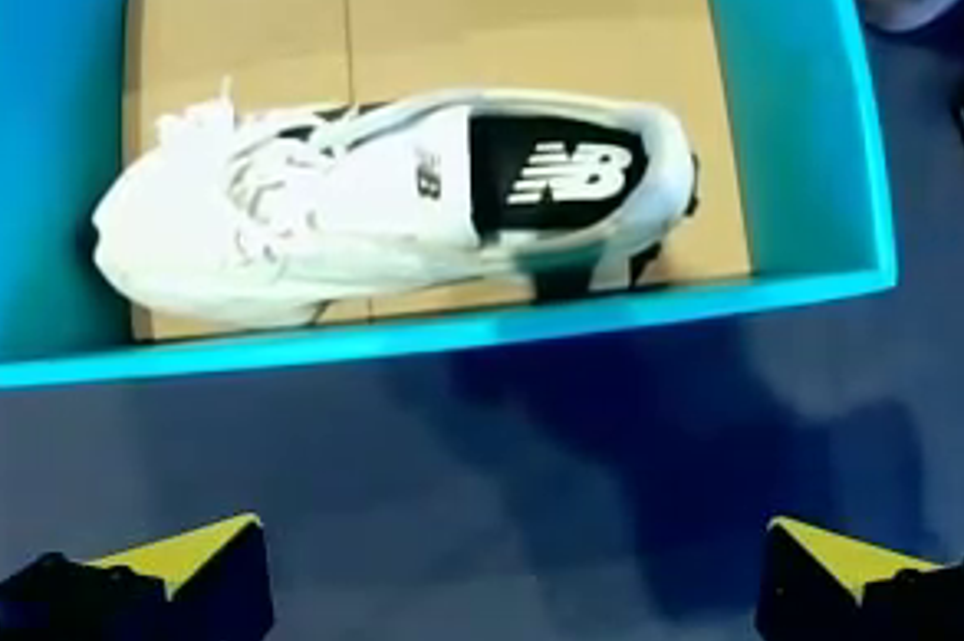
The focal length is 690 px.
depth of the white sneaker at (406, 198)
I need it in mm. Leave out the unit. 258
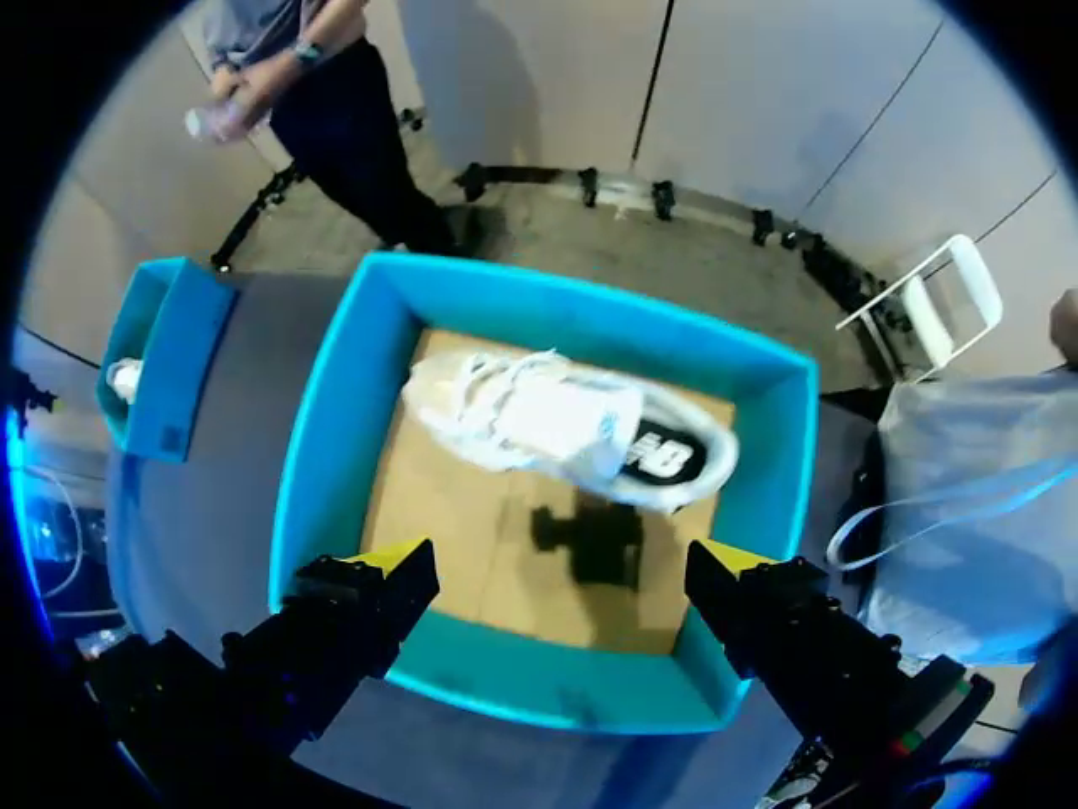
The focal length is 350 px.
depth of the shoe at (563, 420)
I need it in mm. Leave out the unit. 246
